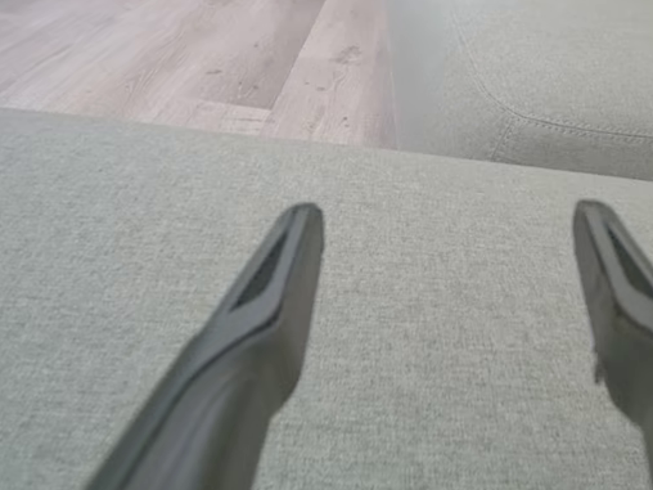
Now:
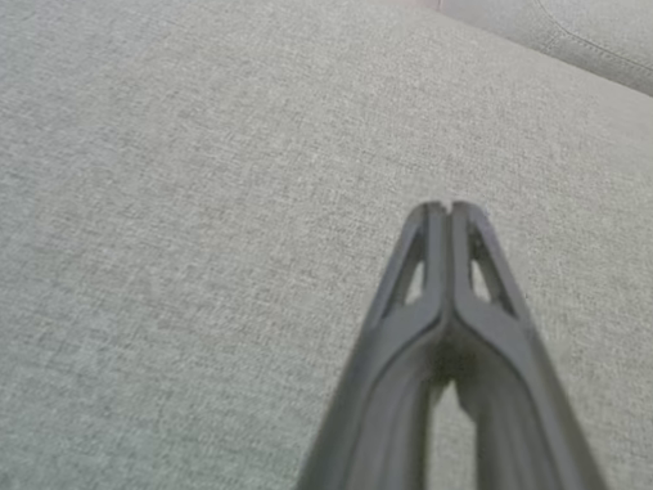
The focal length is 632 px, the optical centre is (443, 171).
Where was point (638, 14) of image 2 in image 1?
[590, 78]
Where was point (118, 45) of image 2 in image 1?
out of view
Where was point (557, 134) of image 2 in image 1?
[528, 298]
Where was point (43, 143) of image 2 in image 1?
out of view
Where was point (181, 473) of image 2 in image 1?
out of view
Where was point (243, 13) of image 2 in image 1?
[129, 249]
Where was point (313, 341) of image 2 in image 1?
out of view
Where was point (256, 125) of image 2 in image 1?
hidden
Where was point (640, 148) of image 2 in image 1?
hidden
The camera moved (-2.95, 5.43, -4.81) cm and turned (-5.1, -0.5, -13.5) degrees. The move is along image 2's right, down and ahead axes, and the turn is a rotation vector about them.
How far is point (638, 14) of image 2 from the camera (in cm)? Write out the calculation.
Match in image 1: (590, 78)
Lens distortion: small
Corrected for the turn = (590, 78) rotated by (5.1, 0.5, 13.5) degrees = (623, 58)
Disparity in y = 58 − 14 = 44 px
Pixels from centre = 58 − 171 = -113 px
Depth = (focal length × move down − pixels from centre × move ahead) / disparity = (632 × 5.43 − (-113) × (-4.81)) / 44 = (3431.76 − 543.53) / 44 = 2888.23 / 44 = 65.6 cm
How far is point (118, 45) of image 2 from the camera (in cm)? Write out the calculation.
Match in image 1: out of view, so can't triangulate
Depth by eye ≈ 24.4 cm
